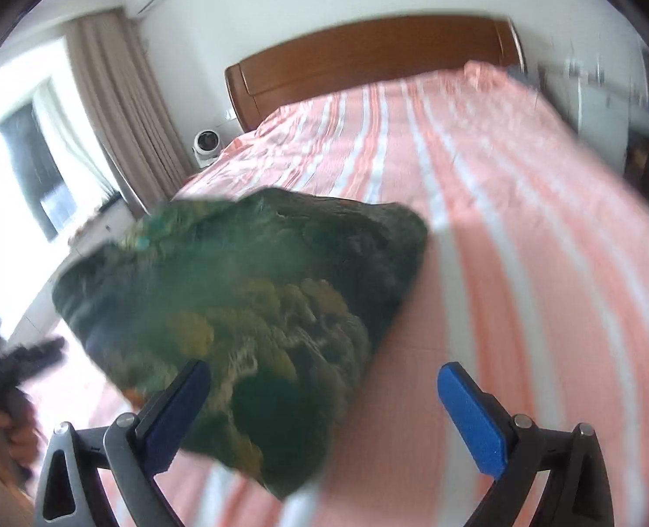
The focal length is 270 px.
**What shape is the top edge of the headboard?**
The top edge of the headboard is gently curved.

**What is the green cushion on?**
The striped bed cover

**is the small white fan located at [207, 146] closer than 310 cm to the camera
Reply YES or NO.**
YES

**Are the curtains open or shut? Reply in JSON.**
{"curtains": "open"}

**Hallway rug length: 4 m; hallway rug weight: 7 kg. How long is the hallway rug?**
The hallway rug is 4 m long.

